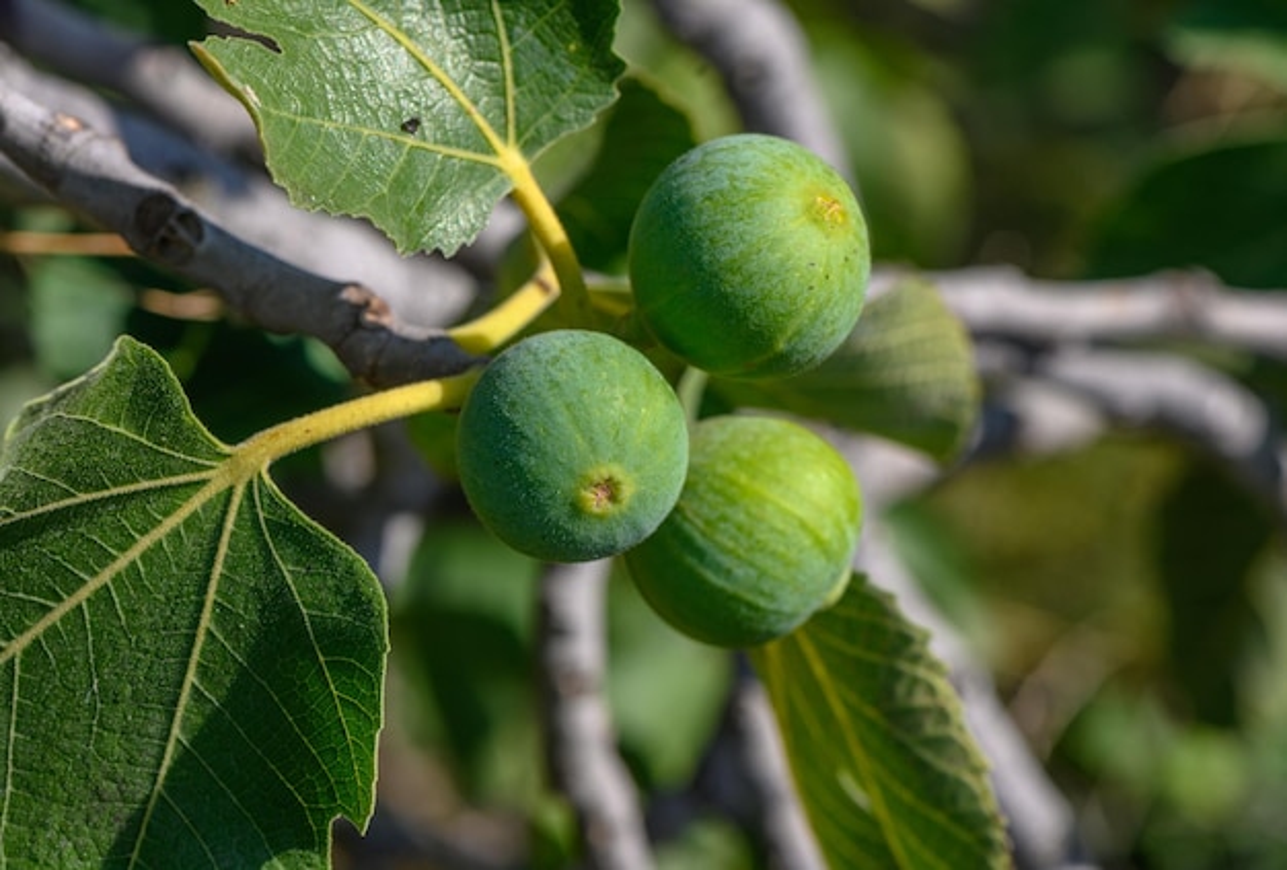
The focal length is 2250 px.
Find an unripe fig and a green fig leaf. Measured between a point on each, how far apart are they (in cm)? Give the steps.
Unripe fig: pixel (749, 258), depth ≈ 33.3 cm
Green fig leaf: pixel (887, 375), depth ≈ 44.7 cm
Gap in the image plane ≈ 3.6 cm
Depth gap = 44.7 − 33.3 = 11.4 cm
Straight-line distance = √(gap in the image plane² + depth gap²) = √(3.6² + 11.4²) = 12.0 cm
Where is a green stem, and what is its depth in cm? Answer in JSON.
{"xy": [348, 420], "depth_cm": 33.4}
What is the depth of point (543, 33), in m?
0.371
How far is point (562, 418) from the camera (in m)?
0.321
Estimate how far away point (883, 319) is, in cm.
44.8
